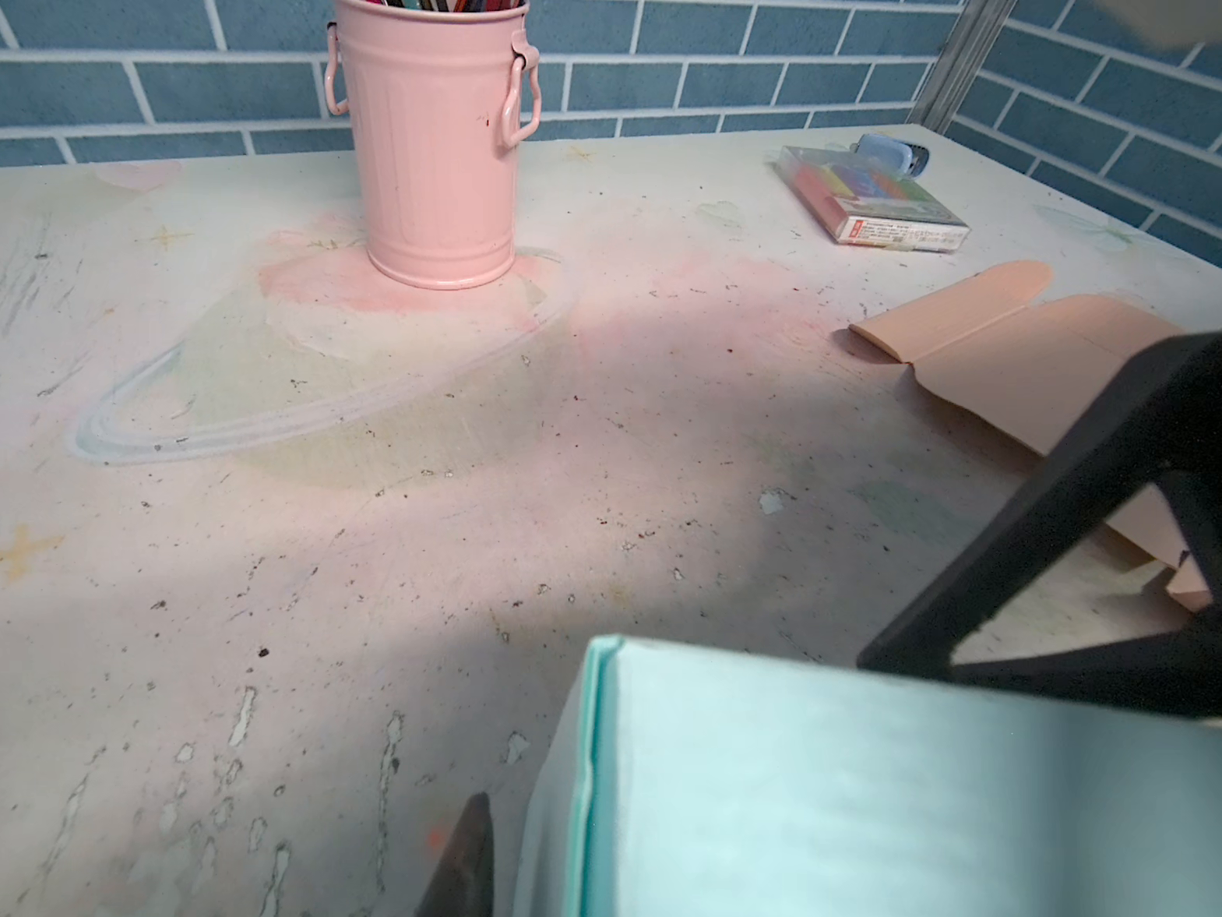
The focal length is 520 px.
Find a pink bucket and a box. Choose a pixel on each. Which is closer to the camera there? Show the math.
Pink bucket: pixel (435, 69), depth: about 23.7 cm
Box: pixel (871, 206), depth: about 40.1 cm
Comparison: 23.7 < 40.1
Answer: pink bucket
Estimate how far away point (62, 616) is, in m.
0.175
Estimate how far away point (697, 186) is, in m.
0.445
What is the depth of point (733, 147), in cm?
51.6
